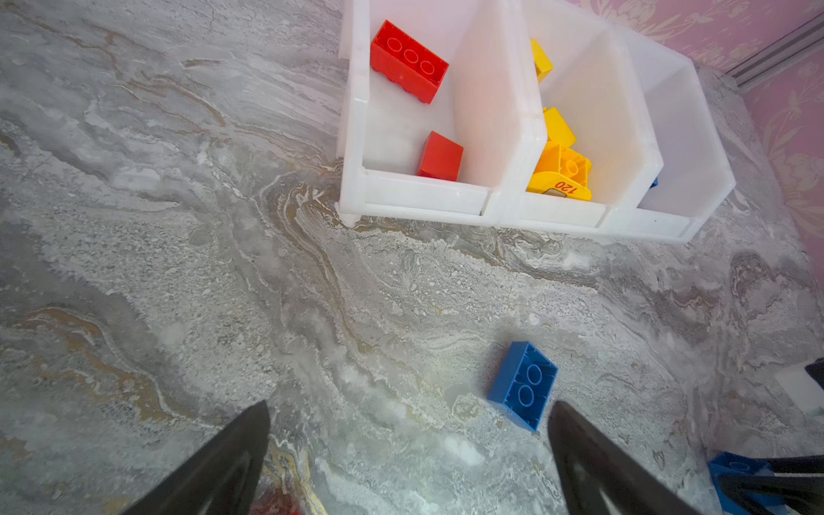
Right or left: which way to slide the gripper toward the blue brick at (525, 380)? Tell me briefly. Going by the photo, right.
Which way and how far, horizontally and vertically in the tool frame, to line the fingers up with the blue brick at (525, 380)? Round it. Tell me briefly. Move the gripper 9 centimeters right and 8 centimeters down.
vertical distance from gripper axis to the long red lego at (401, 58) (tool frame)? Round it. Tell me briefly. Looks like 12 centimeters up.
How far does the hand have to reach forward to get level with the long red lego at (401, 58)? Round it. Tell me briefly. 23 centimeters or so.
